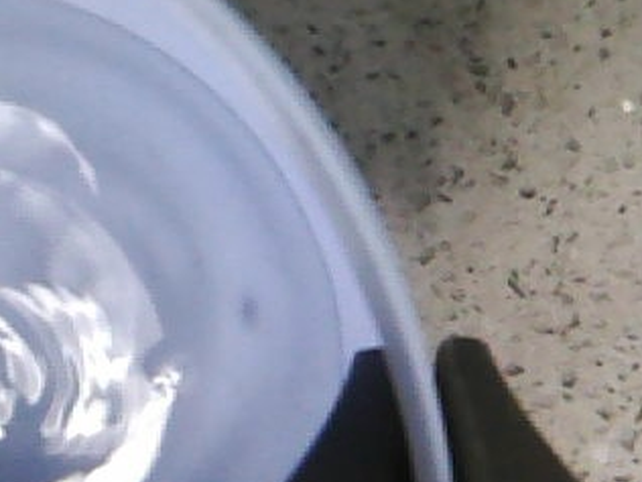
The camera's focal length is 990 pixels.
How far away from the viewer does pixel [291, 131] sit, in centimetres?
14.0
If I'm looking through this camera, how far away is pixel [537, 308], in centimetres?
16.1
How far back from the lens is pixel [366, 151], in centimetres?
16.0
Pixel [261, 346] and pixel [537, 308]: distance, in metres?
0.046
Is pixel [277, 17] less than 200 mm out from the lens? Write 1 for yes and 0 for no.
1
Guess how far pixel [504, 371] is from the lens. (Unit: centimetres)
16.4
